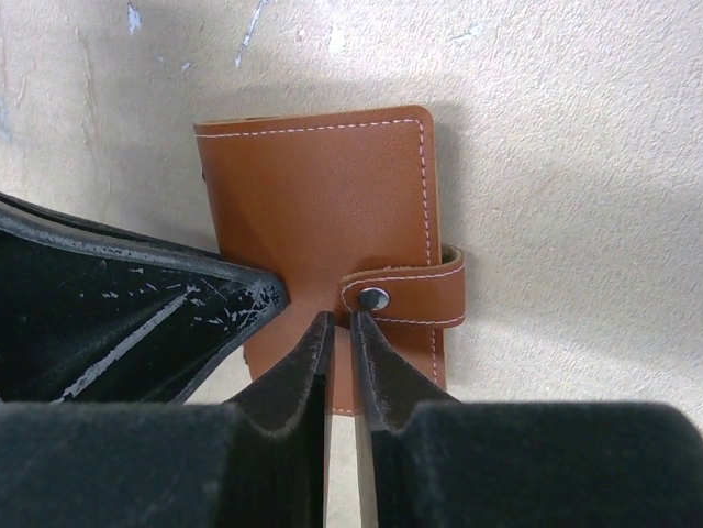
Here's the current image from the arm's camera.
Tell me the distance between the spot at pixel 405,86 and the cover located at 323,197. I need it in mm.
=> 39 millimetres
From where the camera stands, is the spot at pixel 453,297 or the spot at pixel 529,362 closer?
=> The spot at pixel 453,297
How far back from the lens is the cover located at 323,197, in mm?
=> 137 millimetres
